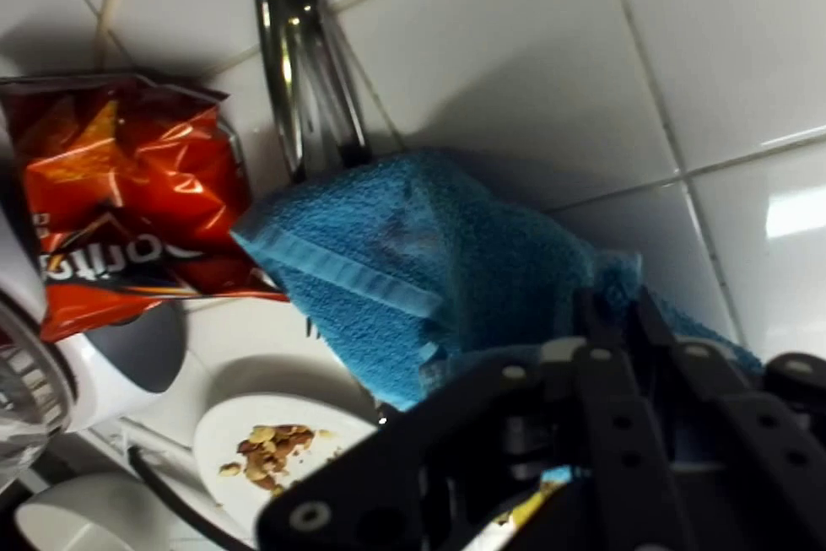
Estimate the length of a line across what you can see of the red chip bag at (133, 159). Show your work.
True size ≈ 10.5 cm
Edge pixels: (117, 74), (160, 302)
Apparent size = √((160 - 117)² + (302 - 74)²) = 232 px
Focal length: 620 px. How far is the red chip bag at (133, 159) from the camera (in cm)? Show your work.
Distance = focal length × true size / apparent size = 620 × 10.5 / 232 = 28.1 cm
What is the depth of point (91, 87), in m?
0.278
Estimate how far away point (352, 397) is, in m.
0.385
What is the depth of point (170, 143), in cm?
27.5
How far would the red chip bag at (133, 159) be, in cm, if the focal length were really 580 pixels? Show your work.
Distance = focal length × true size / apparent size = 580 × 10.5 / 232 = 26.2 cm
